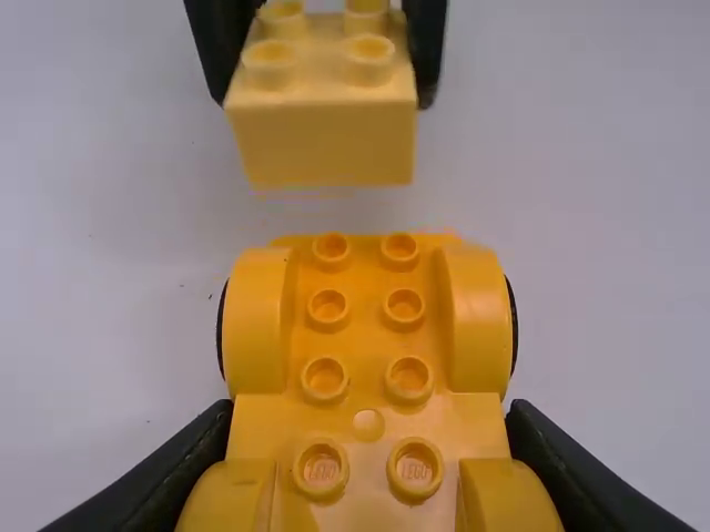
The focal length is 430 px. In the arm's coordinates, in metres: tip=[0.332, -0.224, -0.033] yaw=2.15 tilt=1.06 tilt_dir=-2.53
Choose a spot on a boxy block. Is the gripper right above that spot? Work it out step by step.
Boxy block: pixel (324, 142)
Where the gripper would land: (366, 427)
Offset right in the picture ~ -0.005 m
Offset up in the picture ~ 0.036 m
Picture right, in the arm's axes = (cos(yaw), sin(yaw)) = (cos(2.15), sin(2.15)) = (-0.547, 0.837)
Picture up, in the arm's axes = (-sin(yaw), cos(yaw)) = (-0.837, -0.547)
Move = offset right * picture right + offset up * picture up = -0.005 * (-0.547, 0.837) + 0.036 * (-0.837, -0.547) = (-0.027, -0.024) m
New position = tip + move = (0.332, -0.224) + (-0.027, -0.024) = (0.305, -0.248) m
Length of the move = sqrt((-0.027)**2 + (-0.024)**2) = 0.036 m
Lined up (within 0.02 m)? 0.036 >= 0.02, so no
